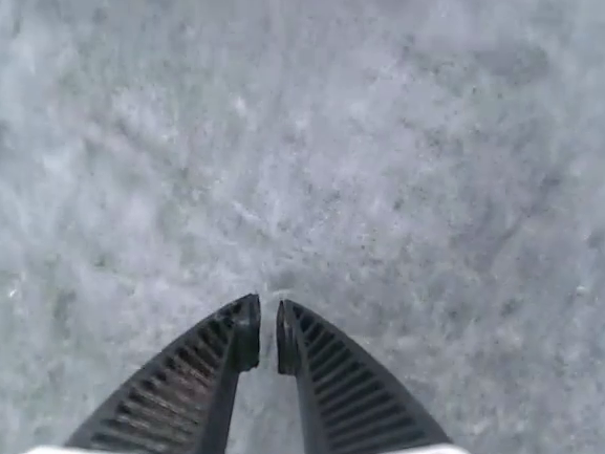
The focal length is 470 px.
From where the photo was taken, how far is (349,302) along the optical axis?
0.468 feet

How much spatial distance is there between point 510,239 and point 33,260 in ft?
0.471

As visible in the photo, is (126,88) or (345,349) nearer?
(345,349)

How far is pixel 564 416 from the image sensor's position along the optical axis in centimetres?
14.5

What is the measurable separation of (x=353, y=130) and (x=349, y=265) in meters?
0.043

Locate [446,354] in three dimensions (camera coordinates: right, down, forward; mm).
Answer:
(44, 39, 143)

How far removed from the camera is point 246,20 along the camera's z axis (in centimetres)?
15.3

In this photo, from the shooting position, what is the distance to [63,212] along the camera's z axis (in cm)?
13.7

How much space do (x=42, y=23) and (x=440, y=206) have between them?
13.5 centimetres

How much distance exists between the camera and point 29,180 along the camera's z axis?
5.39 inches

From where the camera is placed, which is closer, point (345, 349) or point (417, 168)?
point (345, 349)

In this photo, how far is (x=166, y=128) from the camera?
0.474 ft

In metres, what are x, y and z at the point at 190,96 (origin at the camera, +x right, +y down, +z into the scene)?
(-0.035, -0.040, 0.147)

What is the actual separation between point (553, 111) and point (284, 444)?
13.8 cm

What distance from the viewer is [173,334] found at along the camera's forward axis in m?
0.136

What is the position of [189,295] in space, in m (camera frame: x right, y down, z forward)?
(-0.033, 0.020, 0.138)

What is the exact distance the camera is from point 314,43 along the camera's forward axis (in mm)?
155

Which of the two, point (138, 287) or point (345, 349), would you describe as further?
point (138, 287)

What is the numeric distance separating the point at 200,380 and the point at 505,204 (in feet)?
0.362

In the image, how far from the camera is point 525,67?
0.162 meters

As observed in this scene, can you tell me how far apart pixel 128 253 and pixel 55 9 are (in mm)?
78
